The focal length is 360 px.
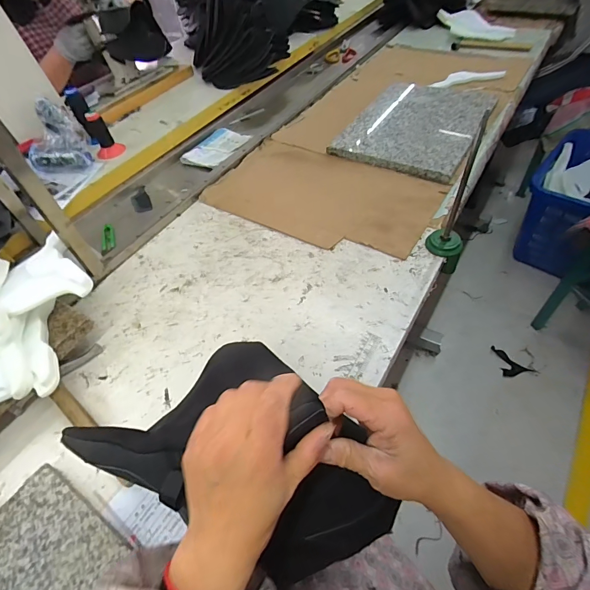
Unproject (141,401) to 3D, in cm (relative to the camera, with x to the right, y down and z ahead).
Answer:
(-22.1, 15.4, 52.1)

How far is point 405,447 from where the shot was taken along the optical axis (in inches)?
10.19

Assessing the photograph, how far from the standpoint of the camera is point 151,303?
63.4 cm

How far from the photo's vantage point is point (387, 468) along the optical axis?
25.7cm

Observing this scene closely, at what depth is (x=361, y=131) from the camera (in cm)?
87.6

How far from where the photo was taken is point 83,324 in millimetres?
547

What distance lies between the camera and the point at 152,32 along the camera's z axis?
106.7 centimetres

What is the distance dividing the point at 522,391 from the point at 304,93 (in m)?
1.150

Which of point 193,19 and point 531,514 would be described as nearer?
point 531,514

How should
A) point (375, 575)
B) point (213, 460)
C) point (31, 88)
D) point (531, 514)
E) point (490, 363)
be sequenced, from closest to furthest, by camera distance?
point (213, 460)
point (531, 514)
point (375, 575)
point (31, 88)
point (490, 363)

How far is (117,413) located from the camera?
1.683 feet

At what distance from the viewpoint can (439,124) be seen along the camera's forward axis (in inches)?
34.43

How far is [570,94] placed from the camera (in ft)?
4.447

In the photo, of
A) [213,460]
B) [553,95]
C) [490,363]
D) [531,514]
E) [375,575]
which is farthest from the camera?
[553,95]

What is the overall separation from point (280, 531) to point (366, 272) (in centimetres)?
42.0

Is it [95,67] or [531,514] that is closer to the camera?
[531,514]

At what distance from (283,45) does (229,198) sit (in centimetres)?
60.4

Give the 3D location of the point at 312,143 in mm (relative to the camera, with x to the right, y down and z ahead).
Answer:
(43, -373, 893)

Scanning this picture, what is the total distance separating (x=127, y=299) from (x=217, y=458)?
494 mm

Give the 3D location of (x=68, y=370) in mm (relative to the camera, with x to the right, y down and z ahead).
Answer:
(-346, 115, 554)

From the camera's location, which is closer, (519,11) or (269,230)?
(269,230)

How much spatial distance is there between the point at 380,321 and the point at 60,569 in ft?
1.608

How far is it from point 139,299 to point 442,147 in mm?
709
